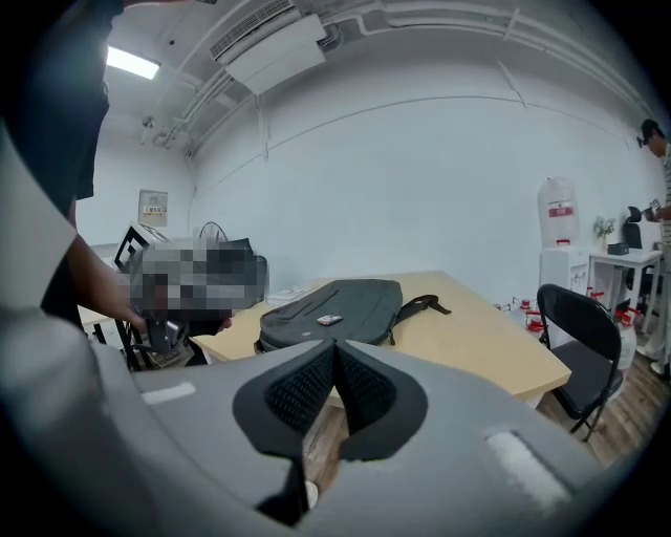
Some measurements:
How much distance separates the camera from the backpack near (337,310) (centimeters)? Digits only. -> 47.1
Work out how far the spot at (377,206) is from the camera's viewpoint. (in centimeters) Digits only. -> 106.6
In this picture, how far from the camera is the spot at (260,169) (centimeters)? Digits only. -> 143.6
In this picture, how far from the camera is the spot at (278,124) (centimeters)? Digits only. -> 129.3
